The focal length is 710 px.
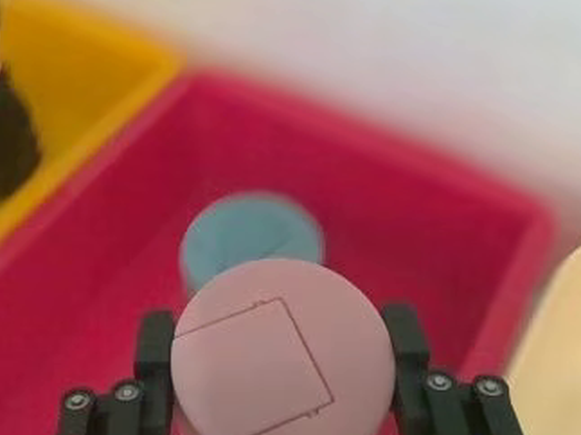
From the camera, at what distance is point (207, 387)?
149mm

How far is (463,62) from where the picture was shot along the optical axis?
0.303m

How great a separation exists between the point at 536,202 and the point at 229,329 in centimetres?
18.5

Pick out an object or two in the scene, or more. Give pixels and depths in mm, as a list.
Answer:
- pink-lidded jar [281, 363]: 152 mm

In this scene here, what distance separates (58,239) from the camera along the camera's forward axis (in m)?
0.288

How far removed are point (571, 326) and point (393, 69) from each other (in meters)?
0.134

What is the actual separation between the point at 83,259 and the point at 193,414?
17.4cm

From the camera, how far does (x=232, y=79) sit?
33.6 cm

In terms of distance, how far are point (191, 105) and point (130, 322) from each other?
10.6cm

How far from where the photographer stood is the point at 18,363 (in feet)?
0.948

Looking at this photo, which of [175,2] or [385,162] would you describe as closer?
[385,162]

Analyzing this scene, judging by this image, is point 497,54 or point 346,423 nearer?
point 346,423

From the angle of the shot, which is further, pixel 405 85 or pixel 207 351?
pixel 405 85

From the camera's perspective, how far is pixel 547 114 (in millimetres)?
296

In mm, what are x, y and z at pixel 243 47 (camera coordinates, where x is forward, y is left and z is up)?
(375, 25, 91)

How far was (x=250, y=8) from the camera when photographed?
1.159 ft

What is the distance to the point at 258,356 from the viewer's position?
0.153 m

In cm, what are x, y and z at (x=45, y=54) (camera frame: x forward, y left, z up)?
(39.1, 14.0, 9.3)
